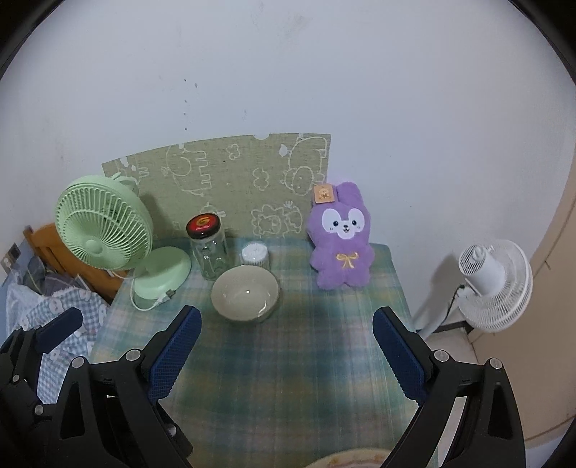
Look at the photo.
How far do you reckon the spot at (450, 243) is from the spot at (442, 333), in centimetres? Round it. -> I get 81 centimetres.
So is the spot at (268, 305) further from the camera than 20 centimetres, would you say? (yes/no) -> Yes
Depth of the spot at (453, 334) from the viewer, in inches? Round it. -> Depth: 39 inches.
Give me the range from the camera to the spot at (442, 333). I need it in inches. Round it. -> I'd estimate 40 inches.
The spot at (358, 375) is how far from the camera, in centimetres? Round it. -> Looks like 32 centimetres.
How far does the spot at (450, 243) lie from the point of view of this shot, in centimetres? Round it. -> Maybe 57 centimetres.
